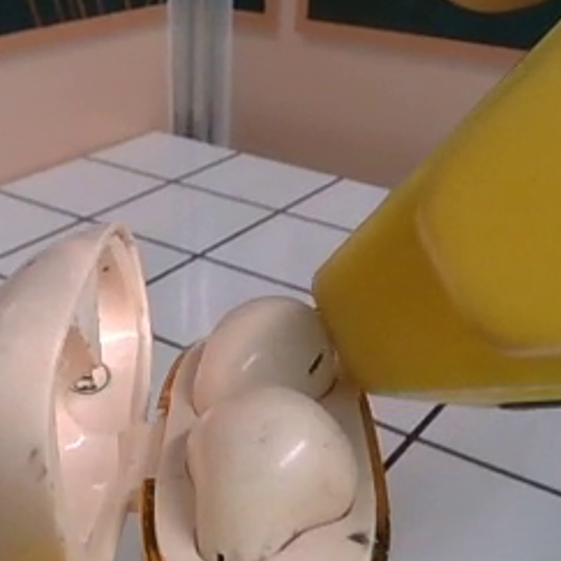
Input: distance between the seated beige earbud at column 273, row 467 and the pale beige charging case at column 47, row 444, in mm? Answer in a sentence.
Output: The pale beige charging case at column 47, row 444 lies at a distance from the seated beige earbud at column 273, row 467 of about 19 millimetres.
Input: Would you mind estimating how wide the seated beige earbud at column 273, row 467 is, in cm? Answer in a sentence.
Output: The seated beige earbud at column 273, row 467 measures 1.4 centimetres across.
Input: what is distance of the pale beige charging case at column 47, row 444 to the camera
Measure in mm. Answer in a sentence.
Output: The pale beige charging case at column 47, row 444 sits 70 millimetres from the camera.
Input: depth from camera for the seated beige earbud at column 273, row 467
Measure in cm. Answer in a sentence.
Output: From the lens, the seated beige earbud at column 273, row 467 is about 7.6 centimetres away.
